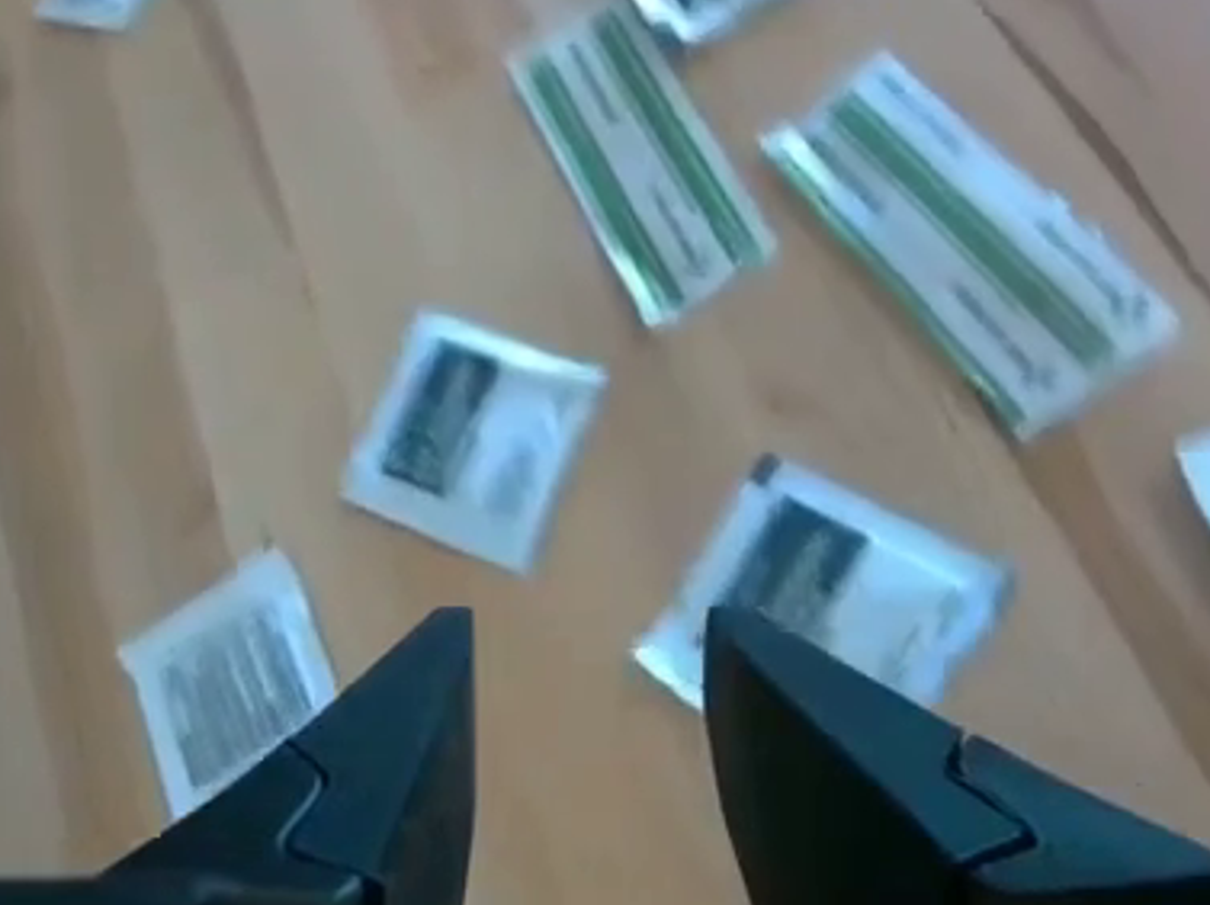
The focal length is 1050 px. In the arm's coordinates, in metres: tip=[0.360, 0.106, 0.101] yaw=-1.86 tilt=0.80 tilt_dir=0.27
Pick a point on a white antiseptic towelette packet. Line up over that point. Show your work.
White antiseptic towelette packet: pixel (858, 582)
Where the gripper would land: (843, 724)
Offset right in the picture ≈ 0.005 m
Offset up in the picture ≈ 0.028 m
Picture right, in the arm's axes = (cos(yaw), sin(yaw)) = (cos(-1.86), sin(-1.86)) = (-0.285, -0.958)
Picture up, in the arm's axes = (-sin(yaw), cos(yaw)) = (0.958, -0.285)
Move = offset right · picture right + offset up · picture up = 0.005 · (-0.285, -0.958) + 0.028 · (0.958, -0.285) = (0.025, -0.013) m
New position = tip + move = (0.360, 0.106) + (0.025, -0.013) = (0.385, 0.093) m
Length of the move = √(0.025² + (-0.013)²) = 0.028 m
Lined up already (within 0.02 m)? 0.028 ≥ 0.02, so no
